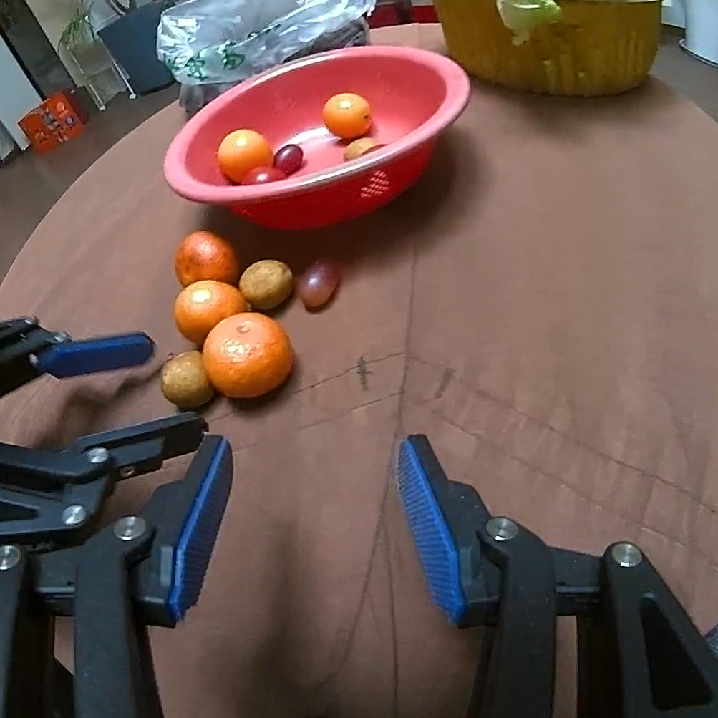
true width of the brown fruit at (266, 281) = 1.0 inches.
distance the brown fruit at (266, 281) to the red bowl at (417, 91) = 7.1 inches.
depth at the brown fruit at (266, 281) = 8.4 inches.
